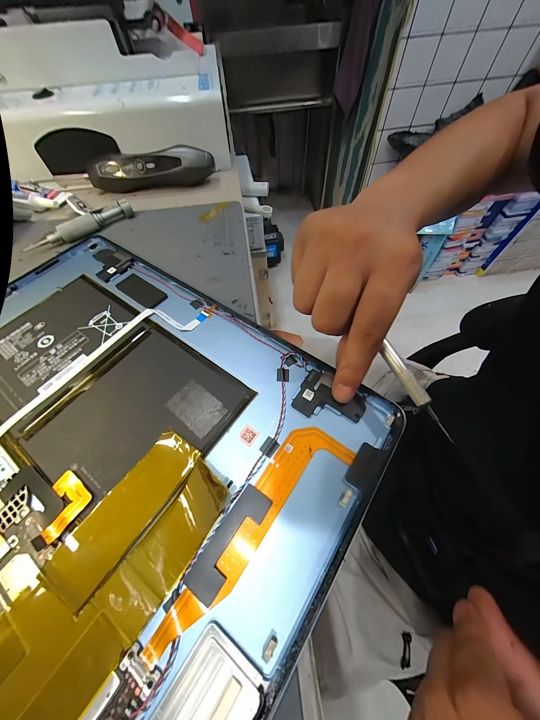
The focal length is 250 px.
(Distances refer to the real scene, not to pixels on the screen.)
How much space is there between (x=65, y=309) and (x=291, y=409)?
19.7cm

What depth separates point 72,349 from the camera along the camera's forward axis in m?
0.179

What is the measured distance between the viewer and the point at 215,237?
0.804 feet

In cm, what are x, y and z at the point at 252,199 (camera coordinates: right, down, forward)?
(-5.3, -48.2, 74.6)

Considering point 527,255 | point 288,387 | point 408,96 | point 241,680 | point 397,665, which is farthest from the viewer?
point 527,255

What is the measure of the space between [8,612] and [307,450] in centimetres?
15.2

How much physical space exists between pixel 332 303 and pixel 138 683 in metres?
0.184

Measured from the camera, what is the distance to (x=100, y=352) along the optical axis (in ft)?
0.584

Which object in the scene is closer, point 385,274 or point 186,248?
point 385,274

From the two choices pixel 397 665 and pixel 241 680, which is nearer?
pixel 241 680

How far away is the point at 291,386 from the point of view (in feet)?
0.536

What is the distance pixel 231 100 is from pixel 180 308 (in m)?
1.573

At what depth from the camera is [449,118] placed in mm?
868

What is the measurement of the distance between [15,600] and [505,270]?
6.285ft

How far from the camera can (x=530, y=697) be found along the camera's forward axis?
10.1 cm

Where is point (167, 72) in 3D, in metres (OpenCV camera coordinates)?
(-0.120, -0.338, 0.292)

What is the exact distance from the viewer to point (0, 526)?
0.413ft

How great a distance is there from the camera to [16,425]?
0.152 meters

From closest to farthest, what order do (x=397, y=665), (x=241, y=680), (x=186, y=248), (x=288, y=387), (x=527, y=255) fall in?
1. (x=241, y=680)
2. (x=288, y=387)
3. (x=186, y=248)
4. (x=397, y=665)
5. (x=527, y=255)

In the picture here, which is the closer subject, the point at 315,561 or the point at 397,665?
the point at 315,561

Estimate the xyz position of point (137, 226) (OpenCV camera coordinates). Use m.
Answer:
(-0.138, -0.139, 0.258)

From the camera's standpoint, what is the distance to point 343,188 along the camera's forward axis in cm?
131.4

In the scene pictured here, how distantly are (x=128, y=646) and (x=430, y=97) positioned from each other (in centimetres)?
137.9
